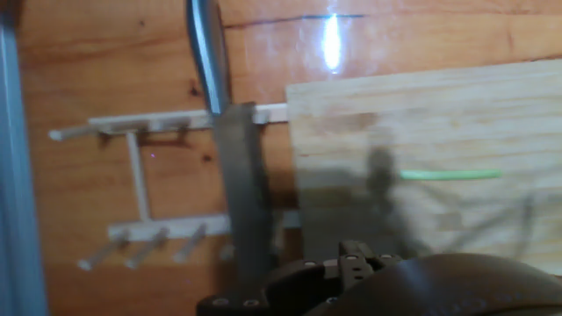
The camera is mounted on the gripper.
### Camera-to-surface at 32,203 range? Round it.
approx. 46 cm

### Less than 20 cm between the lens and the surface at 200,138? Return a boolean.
false

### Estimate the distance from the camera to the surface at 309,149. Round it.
approx. 42 cm

